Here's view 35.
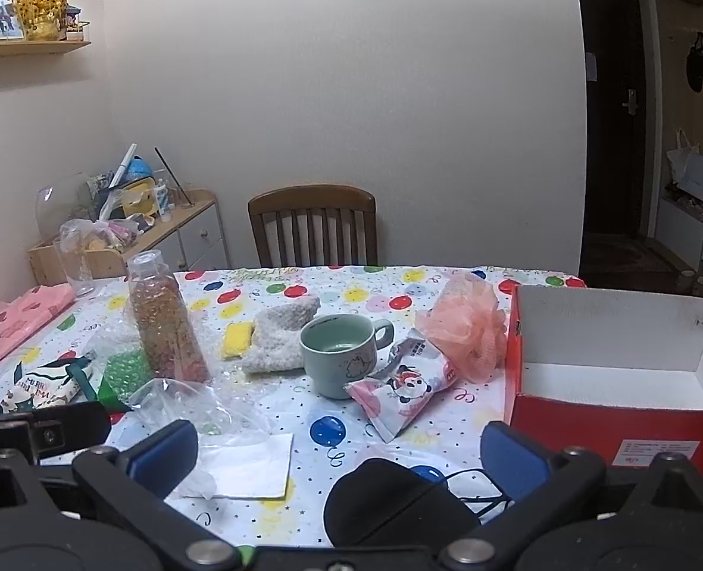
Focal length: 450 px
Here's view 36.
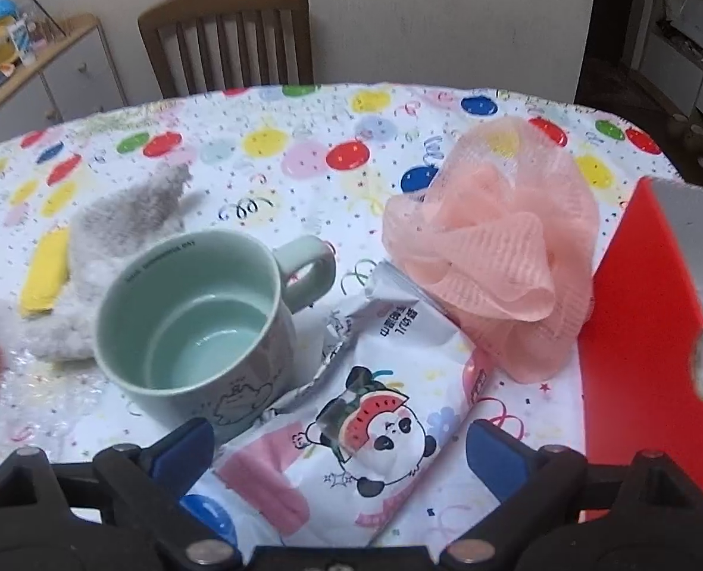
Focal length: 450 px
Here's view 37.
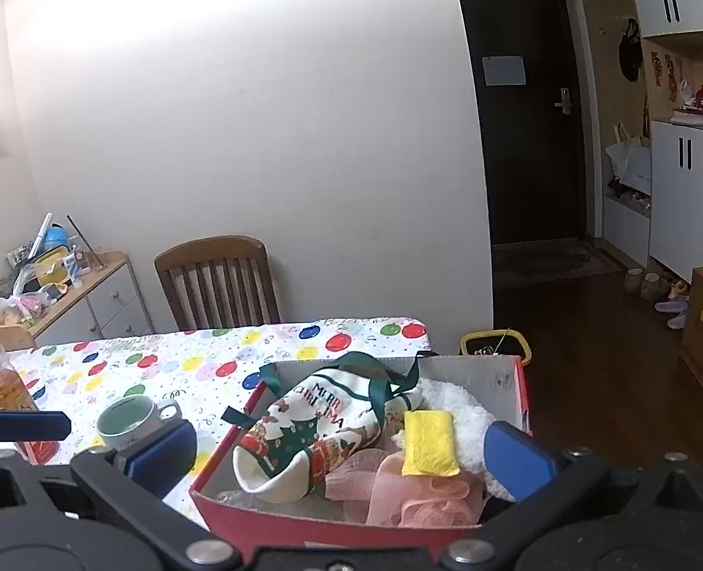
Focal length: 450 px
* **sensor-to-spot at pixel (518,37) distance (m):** 2.395
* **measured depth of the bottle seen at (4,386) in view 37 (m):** 0.464
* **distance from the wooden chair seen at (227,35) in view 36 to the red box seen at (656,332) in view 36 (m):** 1.100
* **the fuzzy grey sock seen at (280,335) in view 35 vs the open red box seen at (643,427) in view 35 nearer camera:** open red box
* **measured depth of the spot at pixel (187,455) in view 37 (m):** 0.118
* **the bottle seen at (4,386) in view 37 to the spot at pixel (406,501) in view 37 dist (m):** 0.549
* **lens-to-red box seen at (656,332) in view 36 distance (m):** 0.142
